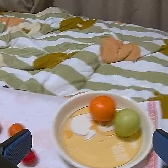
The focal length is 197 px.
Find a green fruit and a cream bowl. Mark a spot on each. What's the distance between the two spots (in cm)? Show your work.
Green fruit: pixel (126, 122), depth ≈ 36.3 cm
Cream bowl: pixel (62, 139), depth ≈ 37.0 cm
Offset across the image ≈ 12.9 cm
Depth offset = 37.0 - 36.3 = 0.7 cm
Distance = sqrt(offset across the image^2 + depth offset^2) = sqrt(12.9^2 + 0.7^2) = 12.9 cm
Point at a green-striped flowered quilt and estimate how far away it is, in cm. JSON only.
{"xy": [62, 60], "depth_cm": 88.0}
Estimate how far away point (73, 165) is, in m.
0.30
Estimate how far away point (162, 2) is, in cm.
131.8
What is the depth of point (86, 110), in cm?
43.3
